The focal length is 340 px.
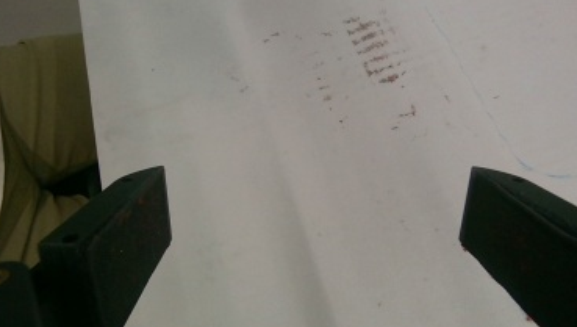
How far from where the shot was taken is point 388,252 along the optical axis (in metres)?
0.23

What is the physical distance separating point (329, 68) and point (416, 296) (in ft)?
0.60

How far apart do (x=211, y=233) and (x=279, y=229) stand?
0.05 meters

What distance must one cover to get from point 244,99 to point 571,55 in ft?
0.90

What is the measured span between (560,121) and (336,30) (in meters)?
0.19

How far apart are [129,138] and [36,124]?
197mm

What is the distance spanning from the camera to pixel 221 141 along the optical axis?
26.2 cm

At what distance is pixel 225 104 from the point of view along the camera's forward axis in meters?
0.27

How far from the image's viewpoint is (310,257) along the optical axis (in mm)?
232

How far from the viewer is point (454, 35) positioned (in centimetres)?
29.4

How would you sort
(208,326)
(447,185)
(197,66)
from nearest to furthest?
1. (208,326)
2. (447,185)
3. (197,66)

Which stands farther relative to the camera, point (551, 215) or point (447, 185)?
point (447, 185)

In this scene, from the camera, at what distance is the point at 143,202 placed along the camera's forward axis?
80mm

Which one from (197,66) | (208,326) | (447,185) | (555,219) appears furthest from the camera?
(197,66)

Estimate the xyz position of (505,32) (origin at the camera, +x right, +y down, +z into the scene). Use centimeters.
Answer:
(18.8, -11.4, 29.5)

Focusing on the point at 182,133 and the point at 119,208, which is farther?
the point at 182,133

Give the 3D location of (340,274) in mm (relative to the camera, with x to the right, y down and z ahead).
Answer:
(34, 74, 228)

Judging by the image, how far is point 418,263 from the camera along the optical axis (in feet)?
0.75

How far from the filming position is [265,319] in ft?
0.72

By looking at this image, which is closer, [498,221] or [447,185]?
[498,221]

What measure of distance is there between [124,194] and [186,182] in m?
0.18

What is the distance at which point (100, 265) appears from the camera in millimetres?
64

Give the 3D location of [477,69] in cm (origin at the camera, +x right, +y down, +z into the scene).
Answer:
(15.7, -7.8, 28.2)
